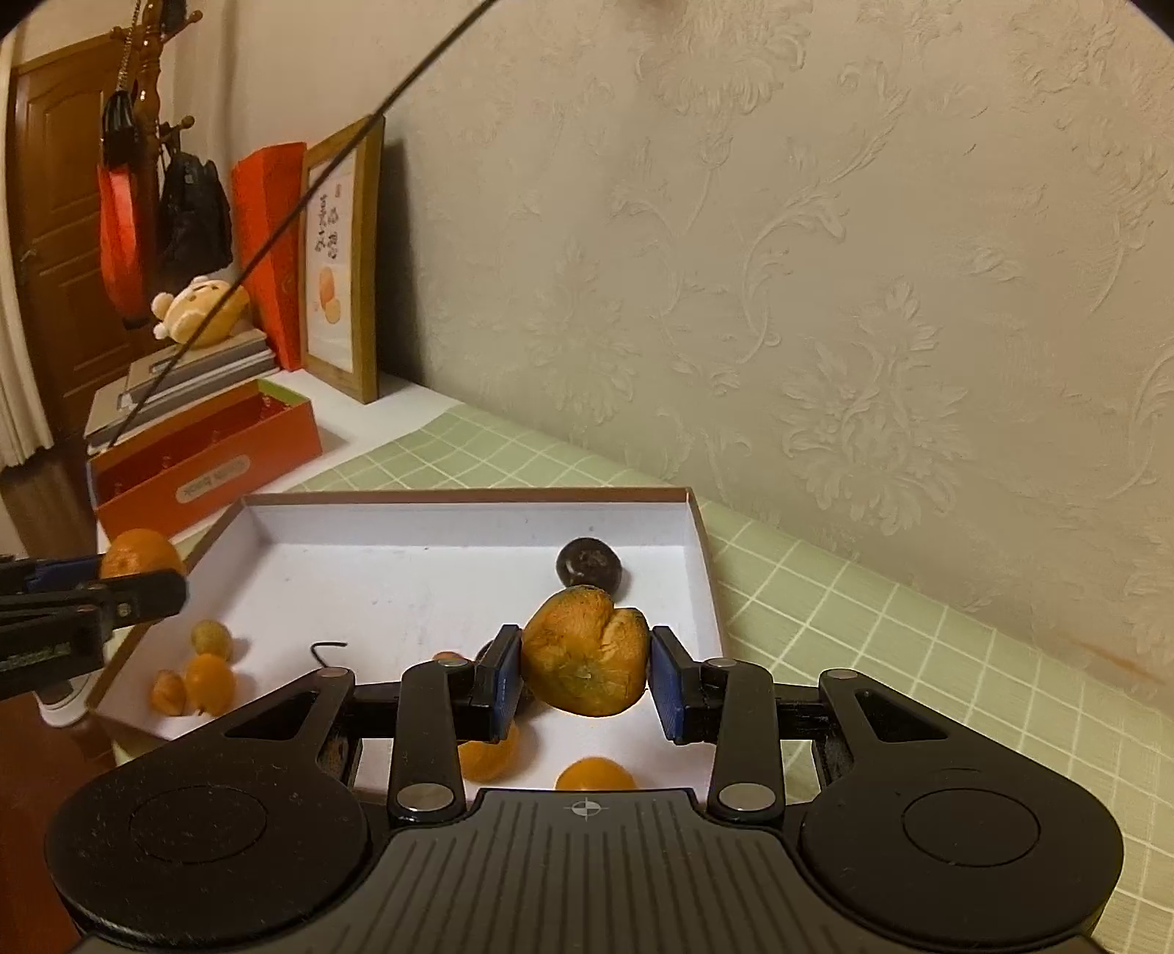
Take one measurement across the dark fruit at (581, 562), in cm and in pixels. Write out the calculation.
Actual span ≈ 3.9 cm
Endpoints: (557, 557), (622, 572)
Span in the image = √((622 - 557)² + (572 - 557)²) = 67 px
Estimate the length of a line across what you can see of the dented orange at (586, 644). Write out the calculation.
Actual span ≈ 3.3 cm
Endpoints: (584, 715), (588, 586)
Span in the image = √((588 - 584)² + (715 - 586)²) = 129 px
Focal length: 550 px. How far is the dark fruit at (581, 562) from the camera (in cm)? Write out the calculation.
Distance from the camera = focal length · actual span / span in the image = 550 · 3.9 / 67 = 32.0 cm
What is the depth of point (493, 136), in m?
0.42
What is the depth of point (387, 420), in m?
0.57
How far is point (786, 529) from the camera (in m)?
0.40
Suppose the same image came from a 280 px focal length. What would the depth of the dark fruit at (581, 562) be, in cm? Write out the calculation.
Distance from the camera = focal length · actual span / span in the image = 280 · 3.9 / 67 = 16.3 cm
